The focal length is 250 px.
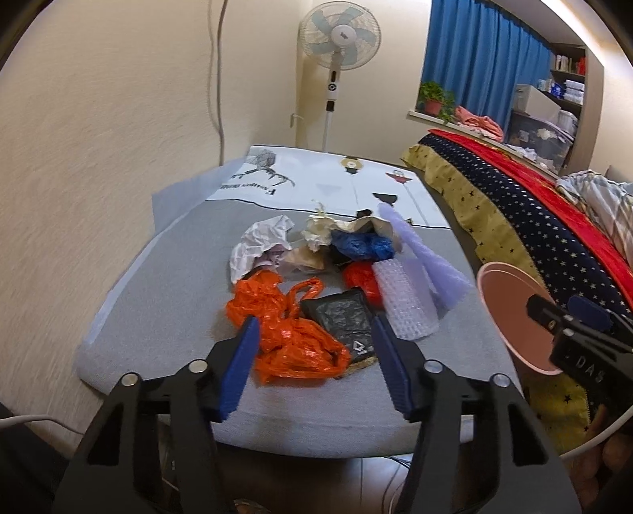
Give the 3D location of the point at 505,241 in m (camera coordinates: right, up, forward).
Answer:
(0.484, 0.041, 0.493)

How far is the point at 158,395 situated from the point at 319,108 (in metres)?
1.704

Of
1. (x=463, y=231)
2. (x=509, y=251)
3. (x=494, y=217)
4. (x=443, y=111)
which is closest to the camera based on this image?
(x=509, y=251)

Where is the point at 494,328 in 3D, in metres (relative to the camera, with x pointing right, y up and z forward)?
(0.229, -0.092, 0.245)

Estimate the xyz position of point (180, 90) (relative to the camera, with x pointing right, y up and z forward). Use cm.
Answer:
(-19.9, 24.3, 25.6)

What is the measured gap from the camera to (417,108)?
58.30 inches

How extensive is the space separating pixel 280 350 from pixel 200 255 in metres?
0.185

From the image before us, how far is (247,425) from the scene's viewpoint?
5.91 inches

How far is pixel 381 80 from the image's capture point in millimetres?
1266

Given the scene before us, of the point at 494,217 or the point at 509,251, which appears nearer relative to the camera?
the point at 509,251

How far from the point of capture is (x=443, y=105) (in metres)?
1.518

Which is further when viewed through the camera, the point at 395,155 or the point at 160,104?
the point at 395,155

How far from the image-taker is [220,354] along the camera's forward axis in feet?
0.267

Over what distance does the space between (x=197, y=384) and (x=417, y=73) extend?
6.048 ft

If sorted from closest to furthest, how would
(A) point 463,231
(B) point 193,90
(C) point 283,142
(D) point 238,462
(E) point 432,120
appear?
(D) point 238,462 → (B) point 193,90 → (A) point 463,231 → (C) point 283,142 → (E) point 432,120

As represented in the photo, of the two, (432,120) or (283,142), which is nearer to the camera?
(283,142)

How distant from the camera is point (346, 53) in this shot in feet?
3.240

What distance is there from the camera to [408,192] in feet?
1.784

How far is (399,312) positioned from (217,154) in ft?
1.476

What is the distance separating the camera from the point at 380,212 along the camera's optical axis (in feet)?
0.908

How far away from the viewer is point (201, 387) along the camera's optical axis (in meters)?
0.065

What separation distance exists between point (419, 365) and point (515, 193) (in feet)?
2.133

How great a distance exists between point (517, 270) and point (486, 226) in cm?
23.2
